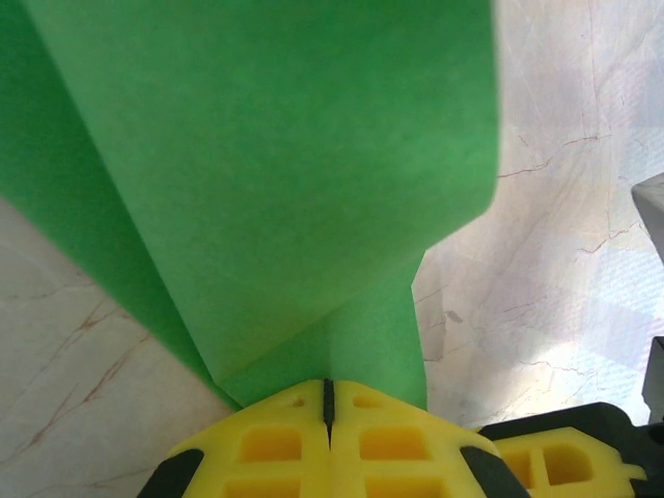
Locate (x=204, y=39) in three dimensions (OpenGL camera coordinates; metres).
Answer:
(-0.018, 0.031, -0.059)

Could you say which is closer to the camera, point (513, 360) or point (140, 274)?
point (140, 274)

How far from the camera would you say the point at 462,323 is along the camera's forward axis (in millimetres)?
125

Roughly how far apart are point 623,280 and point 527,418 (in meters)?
0.148

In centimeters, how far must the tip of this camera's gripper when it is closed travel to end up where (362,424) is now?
2.3

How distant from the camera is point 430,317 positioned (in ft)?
0.376

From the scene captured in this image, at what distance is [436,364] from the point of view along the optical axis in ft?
0.401

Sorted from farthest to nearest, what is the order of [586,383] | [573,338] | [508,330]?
[586,383], [573,338], [508,330]

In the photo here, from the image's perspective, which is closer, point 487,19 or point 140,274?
point 140,274

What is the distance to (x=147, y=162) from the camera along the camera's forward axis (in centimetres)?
6.0

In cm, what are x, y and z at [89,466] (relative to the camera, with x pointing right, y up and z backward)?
(-3.9, -3.5, -6.6)

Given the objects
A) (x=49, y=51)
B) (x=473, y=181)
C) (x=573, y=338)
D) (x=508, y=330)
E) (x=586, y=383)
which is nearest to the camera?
(x=49, y=51)

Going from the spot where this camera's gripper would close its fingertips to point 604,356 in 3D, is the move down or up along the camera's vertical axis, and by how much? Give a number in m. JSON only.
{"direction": "down", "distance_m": 0.025}

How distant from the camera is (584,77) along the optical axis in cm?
13.5

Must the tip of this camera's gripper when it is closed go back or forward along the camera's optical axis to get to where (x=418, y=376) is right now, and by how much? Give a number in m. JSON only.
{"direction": "forward", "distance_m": 0.021}

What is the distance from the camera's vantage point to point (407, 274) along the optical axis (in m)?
0.102

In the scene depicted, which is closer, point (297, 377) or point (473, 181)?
point (297, 377)

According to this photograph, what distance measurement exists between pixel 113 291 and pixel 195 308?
0.54 inches

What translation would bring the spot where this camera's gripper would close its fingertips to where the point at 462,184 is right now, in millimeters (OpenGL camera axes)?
(35, 52, -13)

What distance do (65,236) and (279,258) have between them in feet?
0.114

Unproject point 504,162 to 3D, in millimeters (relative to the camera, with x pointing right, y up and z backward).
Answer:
(52, 26, -118)

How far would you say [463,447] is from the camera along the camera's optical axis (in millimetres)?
63

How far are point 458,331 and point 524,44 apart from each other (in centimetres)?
8.4

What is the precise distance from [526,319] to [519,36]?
9.8cm

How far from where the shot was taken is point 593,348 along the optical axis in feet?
0.700

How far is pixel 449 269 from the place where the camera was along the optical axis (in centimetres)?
11.4

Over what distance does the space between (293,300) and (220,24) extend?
5.0 centimetres
